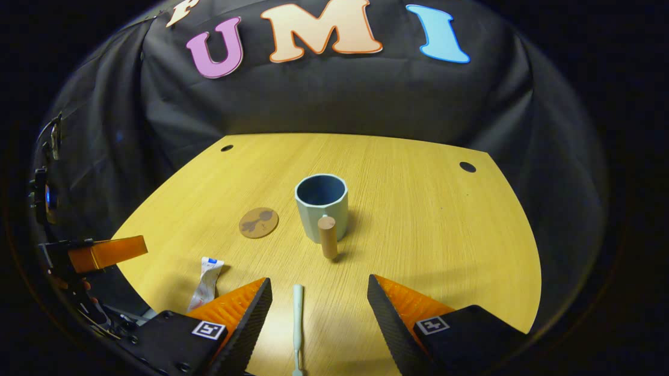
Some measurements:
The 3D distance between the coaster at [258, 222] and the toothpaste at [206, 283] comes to 16.9 cm.
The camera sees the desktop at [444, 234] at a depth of 28.9 cm.
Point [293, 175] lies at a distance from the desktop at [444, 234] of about 37.7 cm.
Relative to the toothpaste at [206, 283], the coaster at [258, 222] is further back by 13.8 cm.
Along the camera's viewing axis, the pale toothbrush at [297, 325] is 18.6 cm out.
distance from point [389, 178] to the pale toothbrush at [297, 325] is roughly 38.5 cm
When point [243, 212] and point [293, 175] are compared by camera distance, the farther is point [293, 175].
